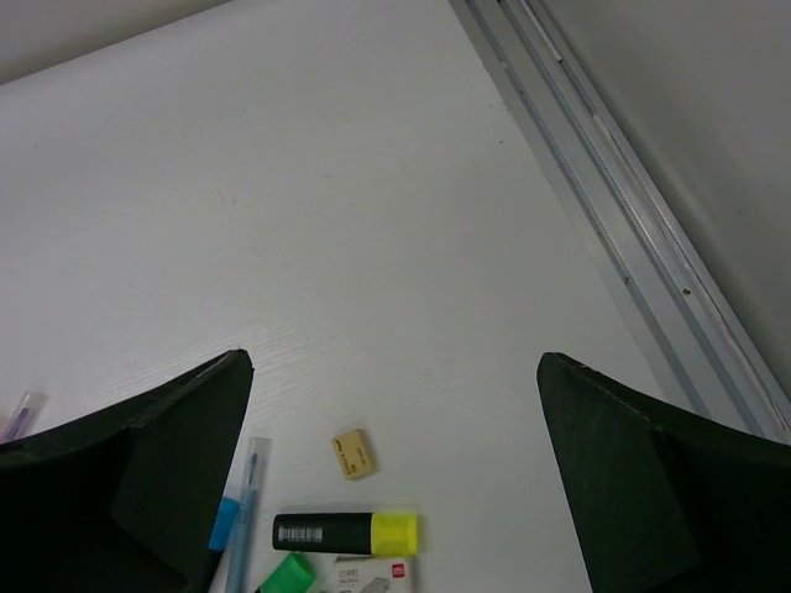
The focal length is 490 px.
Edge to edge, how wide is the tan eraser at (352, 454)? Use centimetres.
About 2.5 cm, judging by the image.
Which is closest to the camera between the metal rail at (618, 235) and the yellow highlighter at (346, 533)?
I'd say the yellow highlighter.
